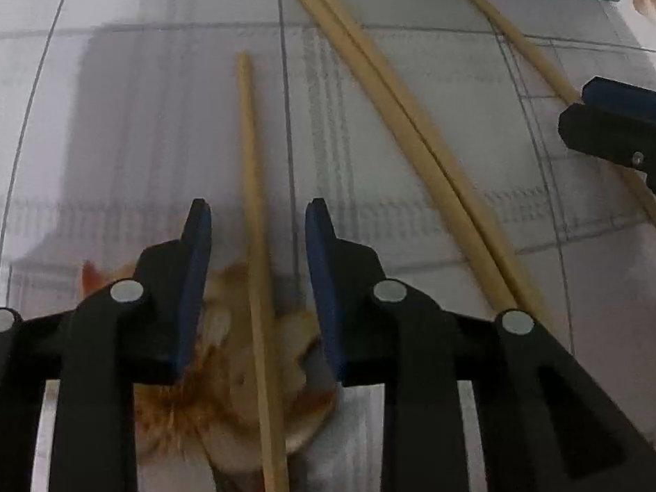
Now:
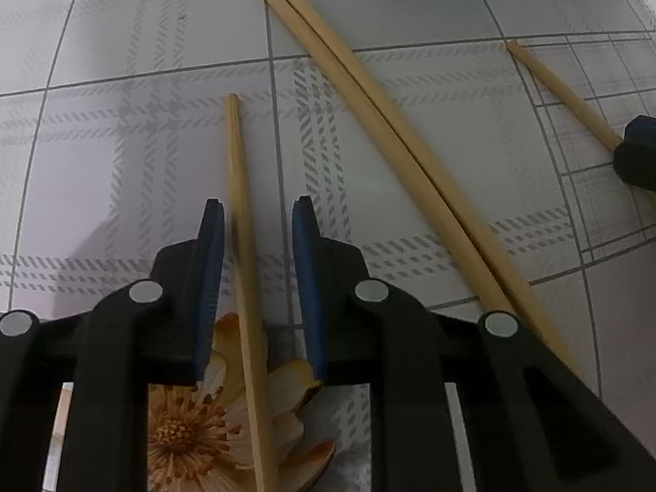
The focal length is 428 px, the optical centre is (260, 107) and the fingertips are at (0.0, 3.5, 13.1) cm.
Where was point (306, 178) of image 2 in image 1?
[313, 136]
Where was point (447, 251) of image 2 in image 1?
[444, 219]
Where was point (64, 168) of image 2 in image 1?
[67, 108]
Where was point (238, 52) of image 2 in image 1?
[250, 15]
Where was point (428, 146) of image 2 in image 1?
[426, 120]
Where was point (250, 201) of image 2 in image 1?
[260, 153]
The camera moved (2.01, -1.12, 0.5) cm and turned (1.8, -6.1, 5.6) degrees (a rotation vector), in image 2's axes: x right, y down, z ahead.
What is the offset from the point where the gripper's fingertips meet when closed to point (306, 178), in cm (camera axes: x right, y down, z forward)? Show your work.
Same point in image 1: (313, 136)
Lens distortion: small
With the camera's turn undone = (313, 136) rotated by (-1.8, 6.1, -5.6) degrees = (364, 143)
Shift in x = 364 − 306 = 58 px
Pixels from centre = 364 − 260 = 104 px
Depth = (focal length × move right − pixels from centre × move ahead) / shift = (428 × 2.01 − 104 × 0.5) / 58 = (860.28 − 52) / 58 = 808.28 / 58 = 13.9 cm
Right of the camera = (x − centre x) × depth / focal length = (306 − 260) × 13.9 / 428 = 1.5 cm
Down from the camera = (y − centre y) × depth / focal length = (178 − 107) × 13.9 / 428 = 2.3 cm
Offset = (right, down, depth) − fingertips = (1.5, 2.3, 13.9) − (0.0, 3.5, 13.1) = (1.5, -1.2, 0.8) cm
Between the fingers? maybe
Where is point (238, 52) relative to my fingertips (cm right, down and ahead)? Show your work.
Same point in image 1: (250, 15)
Lens distortion: small
With the camera's turn undone = (250, 15) rotated by (-1.8, 6.1, -5.6) degrees = (287, 28)
Shift in x = 287 − 238 = 49 px
Pixels from centre = 287 − 260 = 27 px
Depth = (focal length × move right − pixels from centre × move ahead) / shift = (428 × 2.01 − 27 × 0.5) / 49 = (860.28 − 13.5) / 49 = 846.78 / 49 = 17.3 cm
Right of the camera = (x − centre x) × depth / focal length = (238 − 260) × 17.3 / 428 = -0.9 cm
Down from the camera = (y − centre y) × depth / focal length = (52 − 107) × 17.3 / 428 = -2.2 cm
Offset = (right, down, depth) − fingertips = (-0.9, -2.2, 17.3) − (0.0, 3.5, 13.1) = (-0.9, -5.7, 4.2) cm
Between the fingers? no
